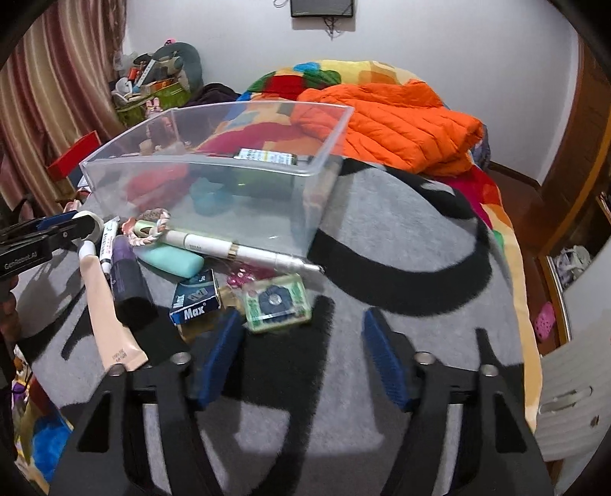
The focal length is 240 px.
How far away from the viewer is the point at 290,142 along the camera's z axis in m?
0.253

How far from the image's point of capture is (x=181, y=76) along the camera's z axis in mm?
1227

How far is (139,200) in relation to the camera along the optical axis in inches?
6.66

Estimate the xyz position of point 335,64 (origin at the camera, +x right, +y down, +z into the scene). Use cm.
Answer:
(13.4, -71.2, 66.9)

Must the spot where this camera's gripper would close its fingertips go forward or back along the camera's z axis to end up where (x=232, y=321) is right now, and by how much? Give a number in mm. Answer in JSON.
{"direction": "back", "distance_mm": 30}

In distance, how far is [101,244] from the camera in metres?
0.179

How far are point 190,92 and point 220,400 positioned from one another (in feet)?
6.473

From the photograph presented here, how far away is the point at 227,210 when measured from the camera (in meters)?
0.144

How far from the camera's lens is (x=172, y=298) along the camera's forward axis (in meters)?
0.140

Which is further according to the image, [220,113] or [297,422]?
[220,113]

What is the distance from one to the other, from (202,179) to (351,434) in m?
0.162

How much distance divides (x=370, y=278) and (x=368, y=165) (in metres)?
0.138

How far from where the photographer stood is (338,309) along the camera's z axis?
5.45 inches

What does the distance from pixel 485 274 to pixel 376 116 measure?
1.355ft

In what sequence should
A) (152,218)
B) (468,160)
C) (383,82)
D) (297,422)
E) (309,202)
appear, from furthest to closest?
(383,82), (468,160), (152,218), (309,202), (297,422)

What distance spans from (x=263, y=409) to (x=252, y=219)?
0.359ft

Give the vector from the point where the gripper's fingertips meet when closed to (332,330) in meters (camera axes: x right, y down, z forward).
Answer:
(0.017, 0.007, 0.000)

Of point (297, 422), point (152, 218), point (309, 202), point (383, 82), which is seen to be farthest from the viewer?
point (383, 82)

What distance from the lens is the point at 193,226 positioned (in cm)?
16.8

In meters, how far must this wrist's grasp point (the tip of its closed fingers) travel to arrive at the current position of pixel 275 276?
0.030

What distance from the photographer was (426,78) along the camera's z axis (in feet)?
3.668

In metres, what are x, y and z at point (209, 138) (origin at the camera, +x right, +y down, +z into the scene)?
(-0.123, -0.156, 0.275)

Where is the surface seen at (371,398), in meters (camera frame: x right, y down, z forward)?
(0.037, 0.075, 0.101)

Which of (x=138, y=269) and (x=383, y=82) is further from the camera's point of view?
(x=383, y=82)

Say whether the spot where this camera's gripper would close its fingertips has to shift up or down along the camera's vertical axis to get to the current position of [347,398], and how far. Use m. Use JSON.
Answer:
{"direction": "down", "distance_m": 0.037}

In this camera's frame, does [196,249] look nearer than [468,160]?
Yes

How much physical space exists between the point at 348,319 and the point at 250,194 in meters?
0.092
